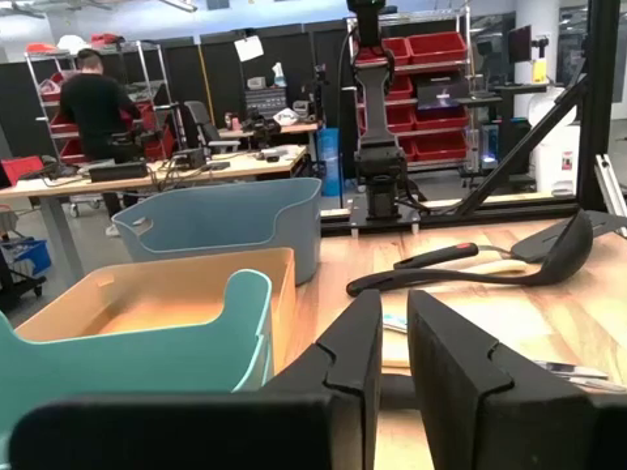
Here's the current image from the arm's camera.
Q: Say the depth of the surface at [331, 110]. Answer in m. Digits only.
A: 4.823
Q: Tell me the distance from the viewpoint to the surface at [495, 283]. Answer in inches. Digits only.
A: 19.9
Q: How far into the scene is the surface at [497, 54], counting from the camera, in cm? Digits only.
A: 445.5
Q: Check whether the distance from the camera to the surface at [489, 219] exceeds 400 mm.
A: Yes.
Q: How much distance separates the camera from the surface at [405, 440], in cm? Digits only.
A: 30.8
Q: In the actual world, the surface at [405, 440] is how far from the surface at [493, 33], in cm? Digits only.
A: 524.8
